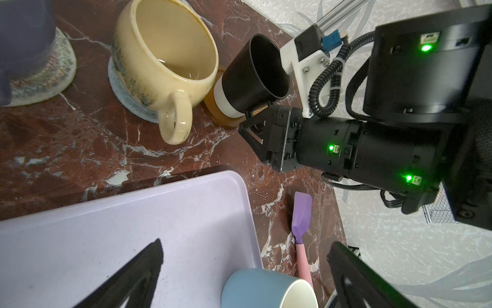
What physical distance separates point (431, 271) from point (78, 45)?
2.790 ft

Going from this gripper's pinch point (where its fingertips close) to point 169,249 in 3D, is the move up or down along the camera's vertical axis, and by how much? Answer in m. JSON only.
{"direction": "down", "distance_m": 0.056}

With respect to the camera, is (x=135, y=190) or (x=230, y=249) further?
(x=230, y=249)

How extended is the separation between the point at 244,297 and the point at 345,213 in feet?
1.790

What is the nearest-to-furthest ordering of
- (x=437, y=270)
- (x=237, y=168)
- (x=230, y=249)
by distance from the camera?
(x=230, y=249), (x=237, y=168), (x=437, y=270)

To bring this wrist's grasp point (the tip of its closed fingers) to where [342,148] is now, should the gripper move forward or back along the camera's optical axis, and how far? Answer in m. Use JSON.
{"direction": "forward", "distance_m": 0.062}

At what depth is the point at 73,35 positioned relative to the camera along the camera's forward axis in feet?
0.620

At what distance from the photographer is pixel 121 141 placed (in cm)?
19.9

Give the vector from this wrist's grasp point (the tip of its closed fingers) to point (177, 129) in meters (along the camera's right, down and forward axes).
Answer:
(-0.065, -0.073, 0.074)

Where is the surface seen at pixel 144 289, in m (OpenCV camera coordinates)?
(-0.048, 0.060, 0.082)

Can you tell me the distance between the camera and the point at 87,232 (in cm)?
16.3

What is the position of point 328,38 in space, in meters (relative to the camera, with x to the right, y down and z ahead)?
(0.084, -0.108, 0.175)

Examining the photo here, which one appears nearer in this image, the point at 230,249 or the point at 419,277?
the point at 230,249

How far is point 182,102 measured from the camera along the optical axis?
16.7 cm

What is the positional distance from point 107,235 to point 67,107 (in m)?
0.127

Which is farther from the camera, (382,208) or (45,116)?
(382,208)

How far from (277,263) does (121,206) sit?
275 mm

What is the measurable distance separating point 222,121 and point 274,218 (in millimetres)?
203

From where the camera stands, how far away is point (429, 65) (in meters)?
0.101

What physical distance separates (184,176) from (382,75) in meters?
0.230

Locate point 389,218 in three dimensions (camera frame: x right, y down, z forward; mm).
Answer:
(439, 185, 527)

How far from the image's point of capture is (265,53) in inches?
10.50

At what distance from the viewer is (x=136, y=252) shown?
18.4cm

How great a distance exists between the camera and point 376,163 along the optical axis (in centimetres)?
14.1

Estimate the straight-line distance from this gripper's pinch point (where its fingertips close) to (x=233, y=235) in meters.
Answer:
0.189

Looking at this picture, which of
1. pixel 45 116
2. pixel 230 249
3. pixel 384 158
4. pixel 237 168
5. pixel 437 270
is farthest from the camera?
pixel 437 270

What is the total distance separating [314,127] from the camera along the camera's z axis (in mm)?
177
